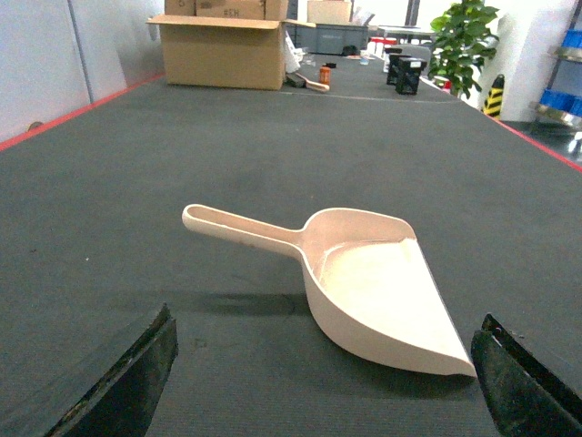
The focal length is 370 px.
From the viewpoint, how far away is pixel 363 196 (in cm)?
65.0

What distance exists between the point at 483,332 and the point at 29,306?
1.414 feet

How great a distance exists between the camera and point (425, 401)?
0.301m

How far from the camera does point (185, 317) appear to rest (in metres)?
0.371

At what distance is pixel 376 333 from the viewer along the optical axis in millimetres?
305

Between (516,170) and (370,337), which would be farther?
(516,170)

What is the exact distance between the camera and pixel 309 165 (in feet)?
2.526

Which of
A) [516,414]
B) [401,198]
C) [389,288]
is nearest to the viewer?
[516,414]

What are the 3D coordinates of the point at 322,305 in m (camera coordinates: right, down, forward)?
(0.021, 0.071, 0.330)

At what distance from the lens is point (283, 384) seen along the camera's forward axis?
310 mm

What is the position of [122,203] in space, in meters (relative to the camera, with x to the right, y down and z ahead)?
(-0.282, -0.038, 0.583)

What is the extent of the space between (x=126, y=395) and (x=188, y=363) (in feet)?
0.880

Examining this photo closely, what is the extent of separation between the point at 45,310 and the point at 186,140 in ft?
1.927

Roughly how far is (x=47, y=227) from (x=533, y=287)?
0.642 meters

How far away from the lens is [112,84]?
1229 mm

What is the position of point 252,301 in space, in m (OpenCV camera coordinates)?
(-0.050, 0.081, 0.395)

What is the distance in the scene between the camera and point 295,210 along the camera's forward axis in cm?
58.9

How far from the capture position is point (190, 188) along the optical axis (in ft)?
2.105

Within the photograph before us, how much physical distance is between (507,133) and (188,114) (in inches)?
36.99

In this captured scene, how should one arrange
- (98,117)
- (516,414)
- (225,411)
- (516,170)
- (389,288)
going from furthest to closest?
(98,117), (516,170), (389,288), (225,411), (516,414)

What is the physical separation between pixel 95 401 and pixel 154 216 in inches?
20.37

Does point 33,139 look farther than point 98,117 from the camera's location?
No
